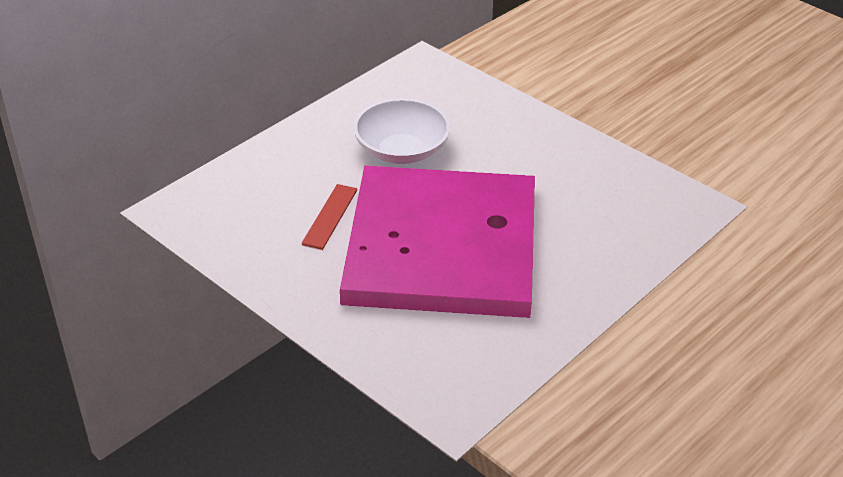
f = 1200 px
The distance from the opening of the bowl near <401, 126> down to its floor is 2.7 centimeters.
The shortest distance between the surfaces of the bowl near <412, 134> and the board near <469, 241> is 0.8 centimeters.
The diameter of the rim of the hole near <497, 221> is 1.9 centimeters.
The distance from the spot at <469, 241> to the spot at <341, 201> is 14.4 centimeters.
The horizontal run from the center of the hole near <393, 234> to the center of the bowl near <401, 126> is 15.5 centimeters.
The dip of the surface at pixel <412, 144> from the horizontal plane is 0°.
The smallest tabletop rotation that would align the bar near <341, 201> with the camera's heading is 17°.
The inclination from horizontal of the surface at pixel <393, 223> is 0°.
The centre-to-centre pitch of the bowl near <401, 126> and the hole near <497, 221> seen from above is 16.3 centimeters.
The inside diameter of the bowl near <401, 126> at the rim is 9.0 centimeters.
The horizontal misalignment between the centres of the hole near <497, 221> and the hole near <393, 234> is 9.8 centimeters.
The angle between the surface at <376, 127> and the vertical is 48°.
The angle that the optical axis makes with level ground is 41°.
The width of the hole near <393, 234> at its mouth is 1.0 centimeters.
